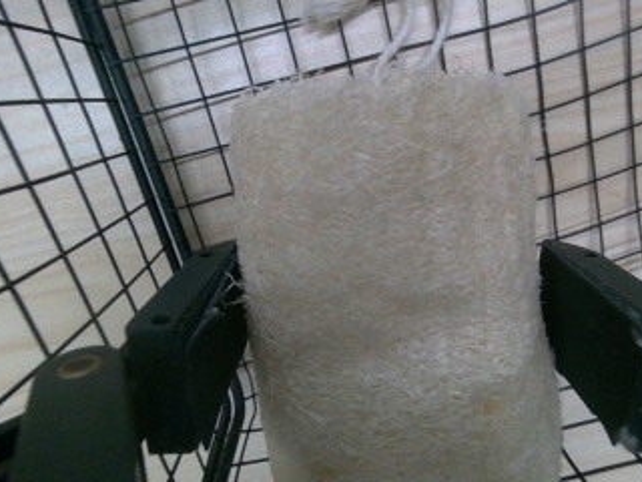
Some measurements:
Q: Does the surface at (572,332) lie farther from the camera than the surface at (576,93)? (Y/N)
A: N
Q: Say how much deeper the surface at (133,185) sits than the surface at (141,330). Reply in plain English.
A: From the viewpoint, the surface at (133,185) is farther than the surface at (141,330) by approximately 6.1 cm.
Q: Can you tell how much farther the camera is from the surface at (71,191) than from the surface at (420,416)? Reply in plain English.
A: The distance from the camera to the surface at (71,191) exceeds that to the surface at (420,416) by 5.6 cm.
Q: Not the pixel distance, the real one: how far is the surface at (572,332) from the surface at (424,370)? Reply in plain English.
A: In the real scene, the surface at (572,332) and the surface at (424,370) are separated by 3.1 cm, point to point.
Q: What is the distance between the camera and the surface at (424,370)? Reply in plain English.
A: The camera sees the surface at (424,370) at a depth of 7.1 cm.
